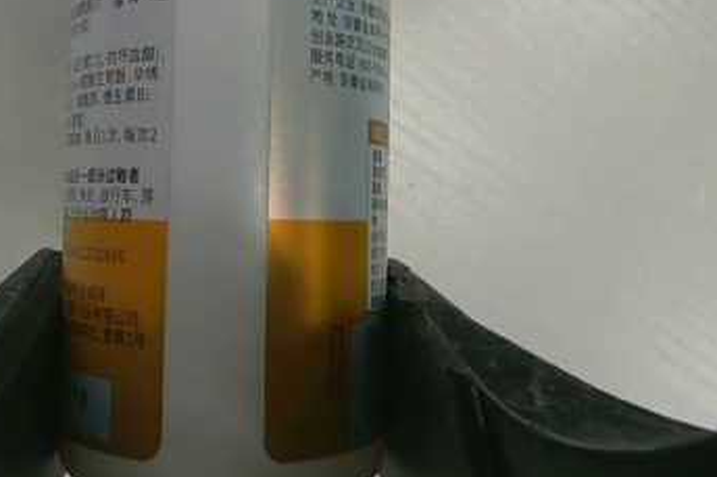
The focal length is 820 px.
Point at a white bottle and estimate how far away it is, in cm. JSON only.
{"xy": [228, 84], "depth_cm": 10.5}
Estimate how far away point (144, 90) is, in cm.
10.7
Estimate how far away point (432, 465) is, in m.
0.10
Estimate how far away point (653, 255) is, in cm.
21.1
